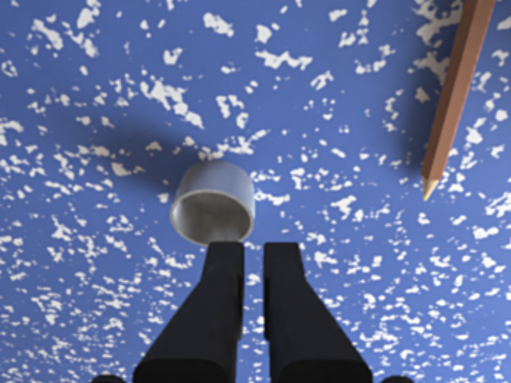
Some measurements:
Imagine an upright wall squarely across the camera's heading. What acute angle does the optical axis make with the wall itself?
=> around 43°
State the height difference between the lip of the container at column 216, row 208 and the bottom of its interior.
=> around 0.016 m
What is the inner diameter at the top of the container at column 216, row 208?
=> around 0.029 m
